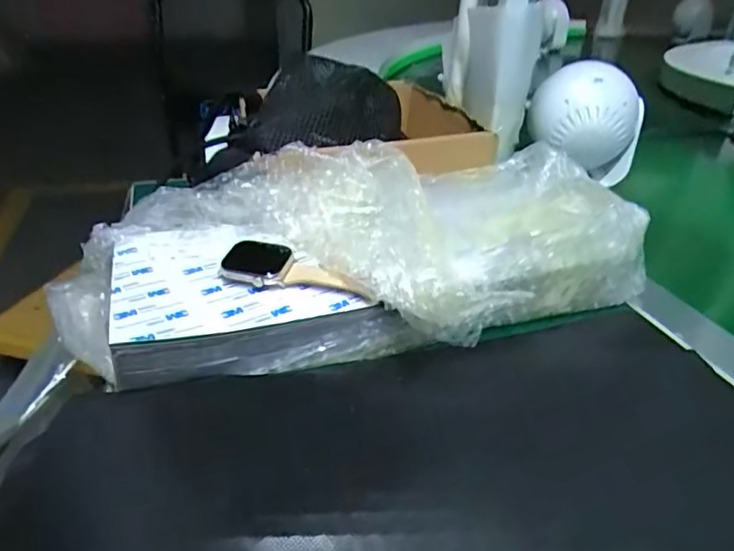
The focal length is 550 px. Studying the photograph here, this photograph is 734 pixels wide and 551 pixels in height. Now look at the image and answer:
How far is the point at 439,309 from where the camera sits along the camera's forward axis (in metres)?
0.297

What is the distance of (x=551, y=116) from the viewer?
0.566 meters

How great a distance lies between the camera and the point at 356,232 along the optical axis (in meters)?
0.342

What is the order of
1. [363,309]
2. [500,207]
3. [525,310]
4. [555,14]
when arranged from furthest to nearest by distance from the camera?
[555,14] → [500,207] → [525,310] → [363,309]

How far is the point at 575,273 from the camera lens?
0.359m

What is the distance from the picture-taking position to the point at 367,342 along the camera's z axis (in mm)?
332

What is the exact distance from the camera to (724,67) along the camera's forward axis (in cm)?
121.4

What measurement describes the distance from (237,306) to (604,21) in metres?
1.754

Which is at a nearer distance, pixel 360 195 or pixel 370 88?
pixel 360 195

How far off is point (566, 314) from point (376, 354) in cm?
13.9

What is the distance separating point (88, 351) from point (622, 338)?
13.09 inches

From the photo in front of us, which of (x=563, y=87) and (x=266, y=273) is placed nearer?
(x=266, y=273)

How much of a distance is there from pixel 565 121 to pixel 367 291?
0.337 m

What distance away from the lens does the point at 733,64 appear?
3.988 feet

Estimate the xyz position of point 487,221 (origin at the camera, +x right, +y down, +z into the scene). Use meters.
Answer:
(0.092, -0.041, 0.423)

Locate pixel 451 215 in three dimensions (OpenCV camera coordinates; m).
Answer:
(0.064, -0.045, 0.413)

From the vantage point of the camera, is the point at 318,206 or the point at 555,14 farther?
the point at 555,14

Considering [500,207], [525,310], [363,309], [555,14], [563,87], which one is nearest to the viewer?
[363,309]

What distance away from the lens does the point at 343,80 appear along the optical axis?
1.408 ft

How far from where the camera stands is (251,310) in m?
0.321

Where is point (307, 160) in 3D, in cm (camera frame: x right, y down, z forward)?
(-4.2, -8.2, 39.2)

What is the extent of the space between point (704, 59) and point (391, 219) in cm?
119.2

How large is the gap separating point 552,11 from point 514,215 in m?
1.207
